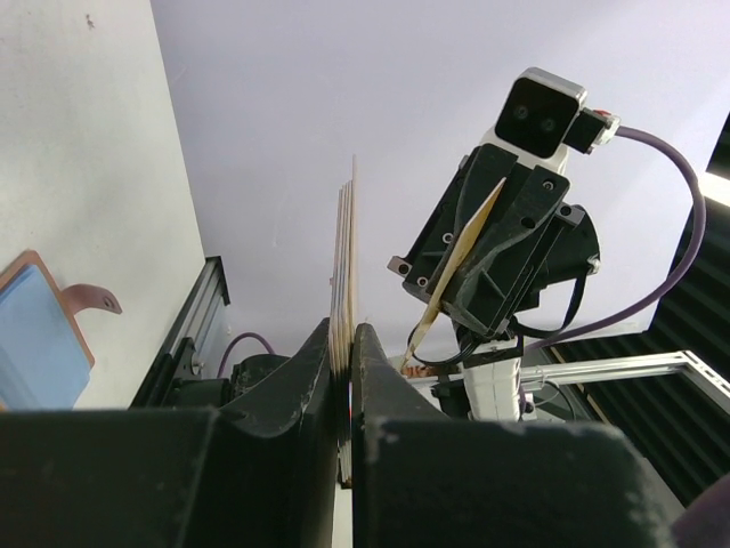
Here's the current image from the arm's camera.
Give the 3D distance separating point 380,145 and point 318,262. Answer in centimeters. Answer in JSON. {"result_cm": 22.4}
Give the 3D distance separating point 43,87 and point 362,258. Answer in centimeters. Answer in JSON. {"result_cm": 53.5}
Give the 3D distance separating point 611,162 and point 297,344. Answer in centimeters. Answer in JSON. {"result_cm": 65.4}
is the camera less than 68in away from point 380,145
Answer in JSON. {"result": true}
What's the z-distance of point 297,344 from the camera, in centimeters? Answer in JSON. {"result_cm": 87.0}
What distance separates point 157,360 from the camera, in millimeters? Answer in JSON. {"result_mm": 486}
